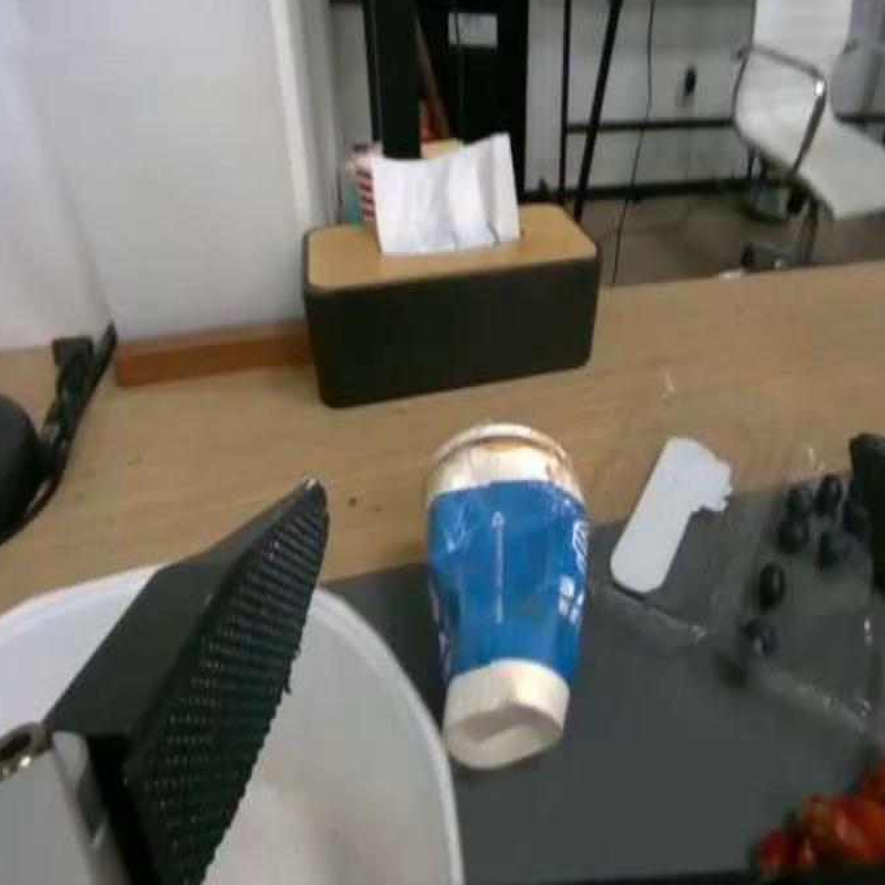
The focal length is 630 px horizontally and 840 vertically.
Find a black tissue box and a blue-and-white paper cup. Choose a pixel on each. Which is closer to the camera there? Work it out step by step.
Black tissue box: pixel (449, 293), depth ≈ 45.6 cm
Blue-and-white paper cup: pixel (508, 587), depth ≈ 28.4 cm
Comparison: 28.4 < 45.6
Closer: blue-and-white paper cup
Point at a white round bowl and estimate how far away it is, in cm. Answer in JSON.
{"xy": [352, 731], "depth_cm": 23.0}
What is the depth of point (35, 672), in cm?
22.9
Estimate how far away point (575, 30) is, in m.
2.422
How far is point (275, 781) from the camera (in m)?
0.242
